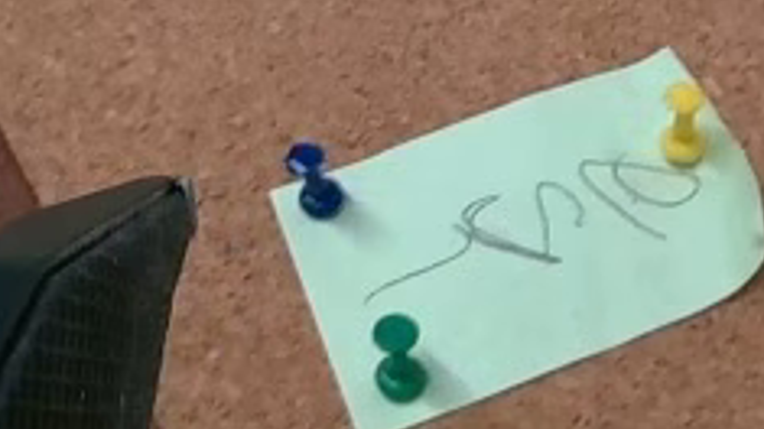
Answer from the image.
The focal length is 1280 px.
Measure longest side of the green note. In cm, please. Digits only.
7.5

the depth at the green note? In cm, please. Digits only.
20.6

